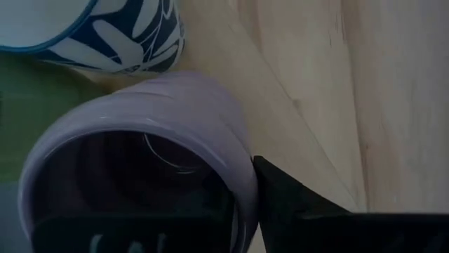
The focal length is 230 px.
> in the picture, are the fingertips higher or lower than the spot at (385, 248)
The fingertips are higher in the picture.
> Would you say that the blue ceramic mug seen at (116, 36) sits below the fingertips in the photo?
No.
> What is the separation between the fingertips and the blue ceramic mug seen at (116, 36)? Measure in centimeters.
Something like 8.9 centimeters.
